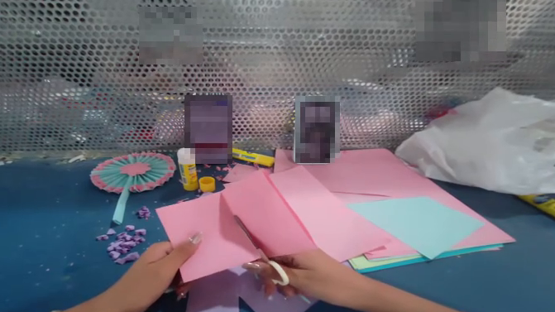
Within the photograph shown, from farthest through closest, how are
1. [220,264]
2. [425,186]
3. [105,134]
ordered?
[105,134] → [425,186] → [220,264]

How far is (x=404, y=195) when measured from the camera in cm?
44.3

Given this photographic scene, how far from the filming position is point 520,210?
0.462 m

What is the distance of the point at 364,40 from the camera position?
1309 millimetres

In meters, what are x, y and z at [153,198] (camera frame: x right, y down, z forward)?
(-0.199, 0.090, 0.380)

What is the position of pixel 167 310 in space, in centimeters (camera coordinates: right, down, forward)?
(-10.9, 20.5, 22.1)

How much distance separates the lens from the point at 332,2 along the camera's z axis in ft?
4.041

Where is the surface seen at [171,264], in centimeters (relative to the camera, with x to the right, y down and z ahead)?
(-9.8, 13.4, 21.5)

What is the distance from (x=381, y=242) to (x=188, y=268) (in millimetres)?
245

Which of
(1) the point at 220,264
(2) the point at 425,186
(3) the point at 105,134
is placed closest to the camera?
(1) the point at 220,264

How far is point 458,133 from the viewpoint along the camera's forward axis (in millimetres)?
507

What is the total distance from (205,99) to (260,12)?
1.019m

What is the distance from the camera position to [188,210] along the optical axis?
0.848ft

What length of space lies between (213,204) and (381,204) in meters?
0.259

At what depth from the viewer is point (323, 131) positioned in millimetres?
527

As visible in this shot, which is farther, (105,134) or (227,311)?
(105,134)

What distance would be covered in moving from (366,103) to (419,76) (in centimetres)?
26.8

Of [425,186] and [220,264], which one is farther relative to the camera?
[425,186]

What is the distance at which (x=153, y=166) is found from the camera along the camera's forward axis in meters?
0.442

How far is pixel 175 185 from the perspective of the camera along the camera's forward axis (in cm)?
41.8

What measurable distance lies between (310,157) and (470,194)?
27.6cm

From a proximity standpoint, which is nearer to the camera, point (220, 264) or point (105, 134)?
point (220, 264)

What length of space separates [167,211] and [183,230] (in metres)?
0.031
